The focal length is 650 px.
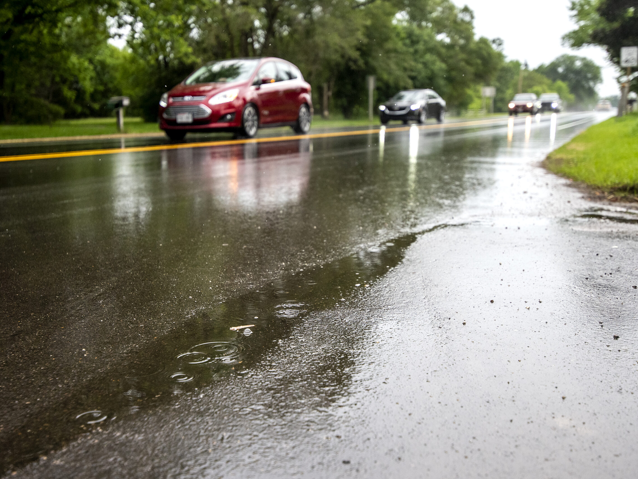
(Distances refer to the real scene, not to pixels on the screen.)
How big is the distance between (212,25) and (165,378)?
32.0 metres

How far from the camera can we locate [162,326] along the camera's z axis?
3.27 m

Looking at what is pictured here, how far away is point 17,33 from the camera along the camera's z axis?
2033cm

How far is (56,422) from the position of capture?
2.28m

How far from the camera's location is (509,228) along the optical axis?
19.0ft

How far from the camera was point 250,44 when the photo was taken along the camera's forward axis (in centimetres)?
3627

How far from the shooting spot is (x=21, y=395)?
249 cm

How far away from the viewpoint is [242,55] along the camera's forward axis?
34.3 meters

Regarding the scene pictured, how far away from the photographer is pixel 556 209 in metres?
6.86

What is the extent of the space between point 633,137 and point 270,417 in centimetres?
1515

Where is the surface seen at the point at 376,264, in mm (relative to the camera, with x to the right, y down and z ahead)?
(404, 174, 4565)

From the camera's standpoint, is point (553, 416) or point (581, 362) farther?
point (581, 362)

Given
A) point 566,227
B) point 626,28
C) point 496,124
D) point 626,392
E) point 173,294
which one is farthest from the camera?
point 626,28

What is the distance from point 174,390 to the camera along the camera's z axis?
100 inches

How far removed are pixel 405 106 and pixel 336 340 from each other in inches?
1074

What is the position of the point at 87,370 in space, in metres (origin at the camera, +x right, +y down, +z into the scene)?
(-0.99, 0.56, 2.74)

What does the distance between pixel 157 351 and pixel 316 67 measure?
116ft

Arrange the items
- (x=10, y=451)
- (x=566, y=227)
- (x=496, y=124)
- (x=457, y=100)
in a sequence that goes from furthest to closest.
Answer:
1. (x=457, y=100)
2. (x=496, y=124)
3. (x=566, y=227)
4. (x=10, y=451)

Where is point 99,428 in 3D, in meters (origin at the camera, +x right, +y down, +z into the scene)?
(-0.77, 0.66, 2.25)

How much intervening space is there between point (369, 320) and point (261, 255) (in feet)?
5.15

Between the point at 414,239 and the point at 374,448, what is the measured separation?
132 inches

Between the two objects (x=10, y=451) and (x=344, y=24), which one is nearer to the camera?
(x=10, y=451)

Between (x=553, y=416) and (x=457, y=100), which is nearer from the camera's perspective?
(x=553, y=416)
